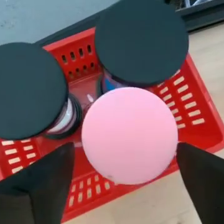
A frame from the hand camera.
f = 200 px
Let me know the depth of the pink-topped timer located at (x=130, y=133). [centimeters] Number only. 9.0
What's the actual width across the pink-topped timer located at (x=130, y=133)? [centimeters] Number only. 4.3
